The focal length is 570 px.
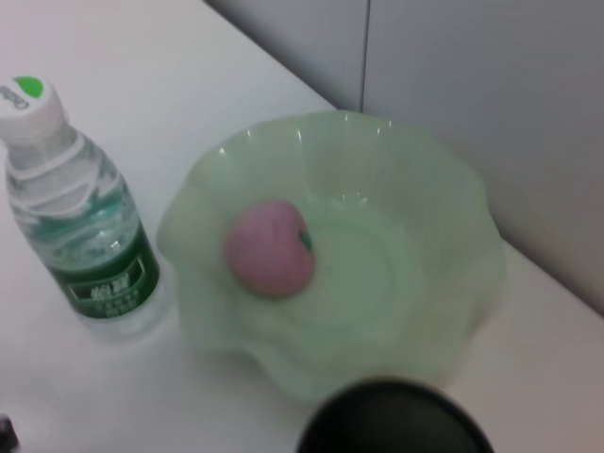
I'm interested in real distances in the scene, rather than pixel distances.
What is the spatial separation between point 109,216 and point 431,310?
8.34 inches

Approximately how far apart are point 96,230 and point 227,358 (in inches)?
4.88

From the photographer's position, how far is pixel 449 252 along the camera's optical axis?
38.8 cm

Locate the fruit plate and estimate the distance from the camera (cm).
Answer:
(415, 284), 40.0 cm

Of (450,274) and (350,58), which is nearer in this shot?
(450,274)

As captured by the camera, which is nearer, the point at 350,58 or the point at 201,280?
the point at 201,280

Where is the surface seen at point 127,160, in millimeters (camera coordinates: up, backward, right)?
(57, -489, -154)

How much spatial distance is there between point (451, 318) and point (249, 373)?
0.135m

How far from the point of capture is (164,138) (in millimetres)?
505

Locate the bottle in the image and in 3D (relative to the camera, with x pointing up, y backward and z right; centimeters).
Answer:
(80, 237), at (-0.5, -30.4, -12.0)

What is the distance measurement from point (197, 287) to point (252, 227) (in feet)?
0.169

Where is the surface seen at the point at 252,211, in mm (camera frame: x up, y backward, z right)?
(11, -381, -37)

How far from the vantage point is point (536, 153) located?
0.378 metres

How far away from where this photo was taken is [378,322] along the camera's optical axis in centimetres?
38.5

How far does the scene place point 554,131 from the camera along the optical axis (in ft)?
1.170

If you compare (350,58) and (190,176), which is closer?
(190,176)

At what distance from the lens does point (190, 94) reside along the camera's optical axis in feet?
1.774

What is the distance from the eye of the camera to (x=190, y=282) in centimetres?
35.7

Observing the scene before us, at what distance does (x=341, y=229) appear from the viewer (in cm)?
43.4
